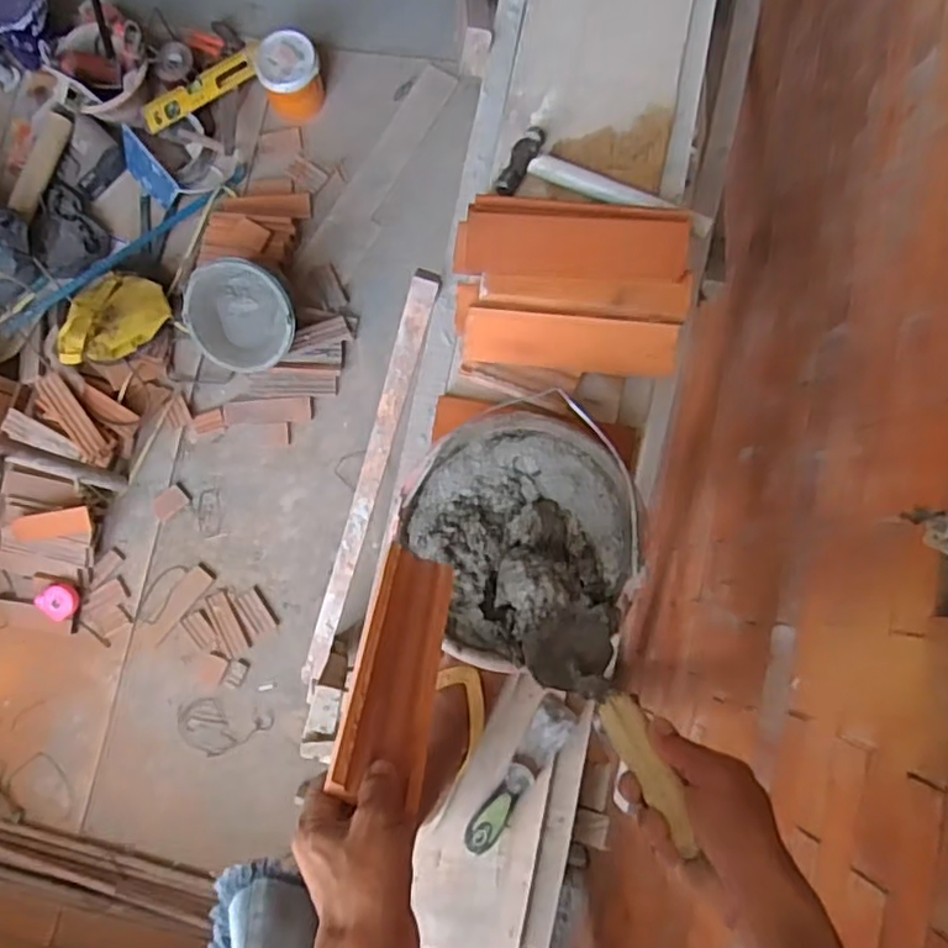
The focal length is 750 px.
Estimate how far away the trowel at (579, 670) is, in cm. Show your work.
Edges: (570, 606), (684, 859)
Real size: about 21.7 cm
Size in the image = sqrt((684 - 570)^2 + (859 - 606)^2) = 277 px
Depth = focal length * real size / size in the image = 750 * 21.7 / 277 = 58.8 cm
